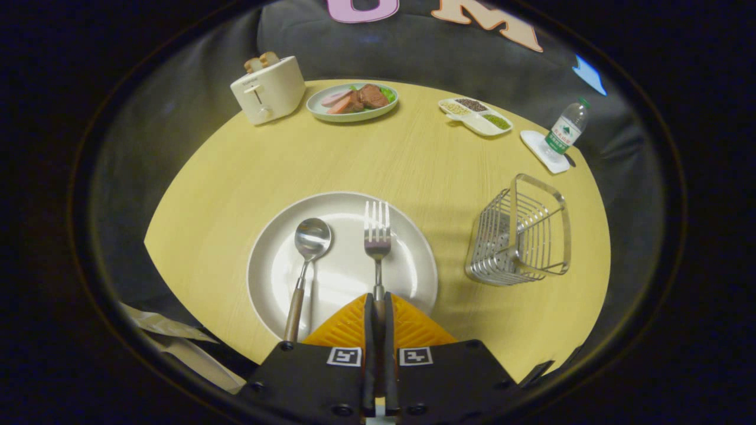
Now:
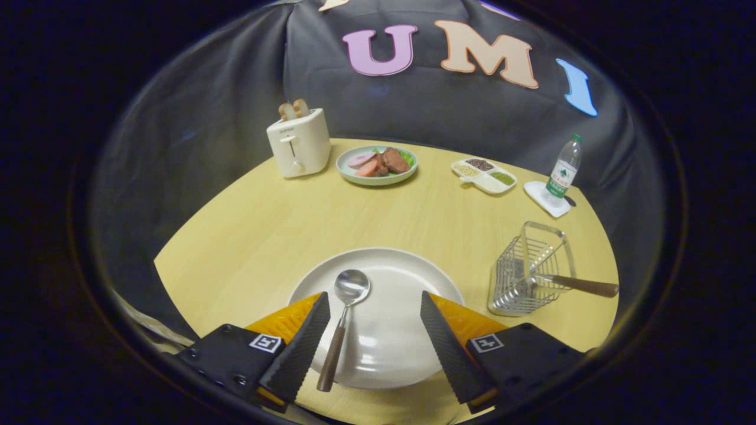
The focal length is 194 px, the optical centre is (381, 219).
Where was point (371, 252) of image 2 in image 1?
[336, 197]
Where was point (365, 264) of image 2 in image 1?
[328, 212]
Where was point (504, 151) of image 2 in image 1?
[500, 98]
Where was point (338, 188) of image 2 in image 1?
[308, 127]
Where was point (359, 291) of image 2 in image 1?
[320, 245]
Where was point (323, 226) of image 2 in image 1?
[289, 171]
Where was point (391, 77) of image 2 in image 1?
[375, 24]
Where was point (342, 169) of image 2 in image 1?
[314, 108]
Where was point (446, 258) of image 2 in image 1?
[422, 204]
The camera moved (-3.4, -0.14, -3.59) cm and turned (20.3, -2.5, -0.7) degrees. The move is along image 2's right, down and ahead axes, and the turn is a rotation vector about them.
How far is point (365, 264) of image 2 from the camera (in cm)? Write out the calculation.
Match in image 1: (328, 212)
Lens distortion: too large to triangulate
Depth ≈ 26.0 cm
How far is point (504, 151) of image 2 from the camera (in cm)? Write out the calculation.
Match in image 1: (500, 98)
Lens distortion: too large to triangulate
Depth ≈ 52.8 cm
